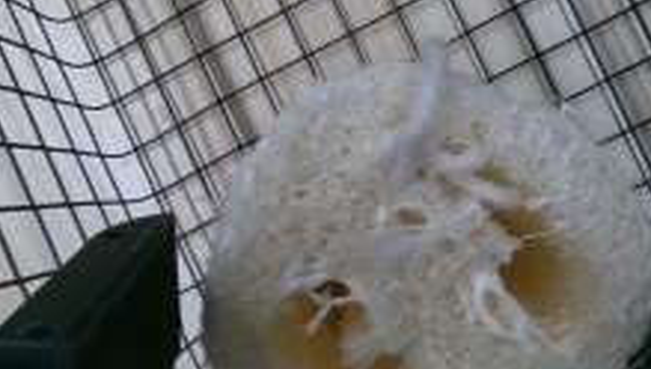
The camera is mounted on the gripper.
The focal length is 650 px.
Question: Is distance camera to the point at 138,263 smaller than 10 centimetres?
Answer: Yes.

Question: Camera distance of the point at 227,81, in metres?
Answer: It's roughly 0.172 metres from the lens.

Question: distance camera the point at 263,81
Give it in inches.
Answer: Around 6.7 inches.

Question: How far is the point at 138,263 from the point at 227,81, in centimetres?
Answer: 9.6 centimetres

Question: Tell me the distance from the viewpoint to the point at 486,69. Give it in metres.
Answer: 0.162 metres or so.

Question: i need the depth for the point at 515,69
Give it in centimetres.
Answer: I'd say 16.2 centimetres.

